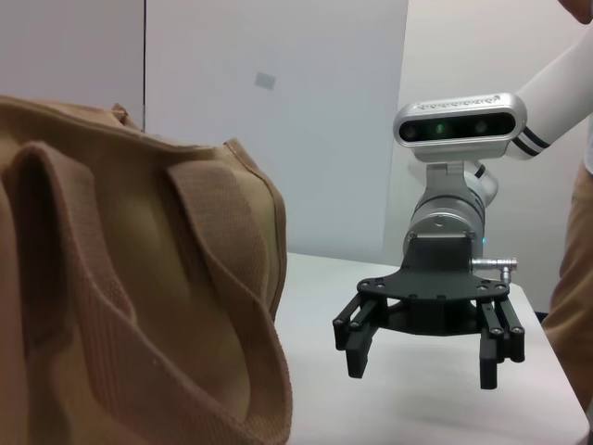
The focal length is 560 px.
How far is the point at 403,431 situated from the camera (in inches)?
17.47

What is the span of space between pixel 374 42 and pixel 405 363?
0.48 m

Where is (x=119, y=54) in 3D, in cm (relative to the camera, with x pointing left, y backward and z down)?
(23.9, -79.8, -24.0)

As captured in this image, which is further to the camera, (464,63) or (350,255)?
(464,63)

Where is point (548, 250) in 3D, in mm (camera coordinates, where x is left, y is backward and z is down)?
(-1065, -2355, 107)

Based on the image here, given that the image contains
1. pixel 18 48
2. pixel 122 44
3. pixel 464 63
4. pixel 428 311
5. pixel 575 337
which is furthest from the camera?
pixel 464 63

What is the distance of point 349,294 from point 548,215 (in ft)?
6.08

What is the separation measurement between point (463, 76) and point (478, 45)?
0.12 meters

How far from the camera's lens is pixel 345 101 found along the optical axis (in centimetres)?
84.9

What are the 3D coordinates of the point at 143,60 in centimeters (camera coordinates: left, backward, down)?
(22.2, -86.0, -24.9)

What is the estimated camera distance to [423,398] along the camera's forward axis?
497mm

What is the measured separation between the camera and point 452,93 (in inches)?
86.70

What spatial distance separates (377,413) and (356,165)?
0.47 metres

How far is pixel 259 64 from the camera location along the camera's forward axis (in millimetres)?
853

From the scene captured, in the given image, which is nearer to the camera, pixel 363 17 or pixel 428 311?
pixel 428 311

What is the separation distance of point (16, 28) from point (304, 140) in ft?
1.37

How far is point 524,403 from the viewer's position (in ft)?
1.64

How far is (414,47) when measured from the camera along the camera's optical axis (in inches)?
85.82

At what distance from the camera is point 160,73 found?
875mm

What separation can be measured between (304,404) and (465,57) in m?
1.97

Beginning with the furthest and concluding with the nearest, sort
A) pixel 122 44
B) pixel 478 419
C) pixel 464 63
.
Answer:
pixel 464 63
pixel 122 44
pixel 478 419

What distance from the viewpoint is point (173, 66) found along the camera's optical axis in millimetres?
870

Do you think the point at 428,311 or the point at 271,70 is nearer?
the point at 428,311
